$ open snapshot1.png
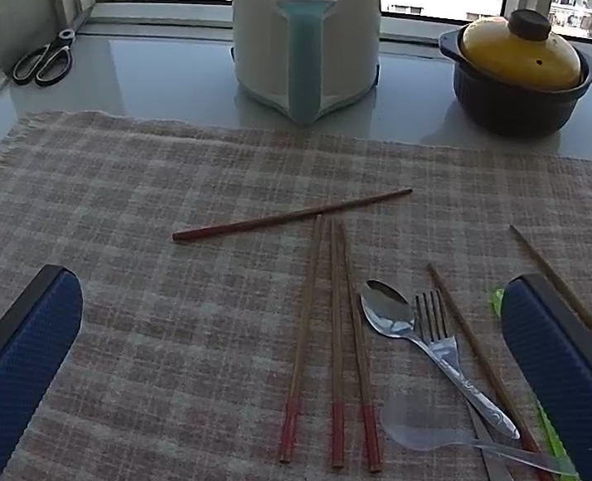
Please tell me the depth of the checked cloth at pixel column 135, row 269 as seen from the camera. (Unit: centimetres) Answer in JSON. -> {"result_cm": 42.5}
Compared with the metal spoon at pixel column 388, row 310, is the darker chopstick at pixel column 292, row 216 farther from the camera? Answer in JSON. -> {"result": true}
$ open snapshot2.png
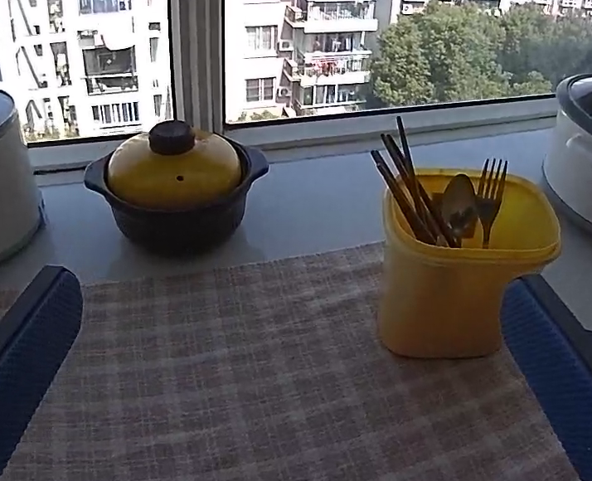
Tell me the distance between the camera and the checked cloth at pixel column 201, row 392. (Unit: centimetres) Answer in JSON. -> {"result_cm": 41.4}
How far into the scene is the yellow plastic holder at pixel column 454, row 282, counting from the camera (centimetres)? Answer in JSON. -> {"result_cm": 37.1}
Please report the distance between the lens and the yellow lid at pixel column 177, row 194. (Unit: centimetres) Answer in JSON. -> {"result_cm": 48.7}
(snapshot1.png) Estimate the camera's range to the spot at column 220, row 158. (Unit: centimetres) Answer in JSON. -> {"result_cm": 52.1}
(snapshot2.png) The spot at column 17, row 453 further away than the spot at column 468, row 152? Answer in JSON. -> {"result": false}
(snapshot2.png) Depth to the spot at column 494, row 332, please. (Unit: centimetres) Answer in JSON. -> {"result_cm": 42.1}
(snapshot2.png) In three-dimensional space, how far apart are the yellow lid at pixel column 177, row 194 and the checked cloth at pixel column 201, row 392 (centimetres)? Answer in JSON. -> {"result_cm": 19.2}
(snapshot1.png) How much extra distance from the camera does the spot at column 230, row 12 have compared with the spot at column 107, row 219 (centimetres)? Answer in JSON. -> {"result_cm": 27.7}
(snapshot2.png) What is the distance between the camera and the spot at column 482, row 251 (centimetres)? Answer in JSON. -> {"result_cm": 35.3}
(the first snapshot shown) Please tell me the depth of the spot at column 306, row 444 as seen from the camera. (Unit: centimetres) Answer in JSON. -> {"result_cm": 33.1}
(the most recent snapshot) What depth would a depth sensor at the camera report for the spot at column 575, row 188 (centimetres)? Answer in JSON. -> {"result_cm": 55.9}
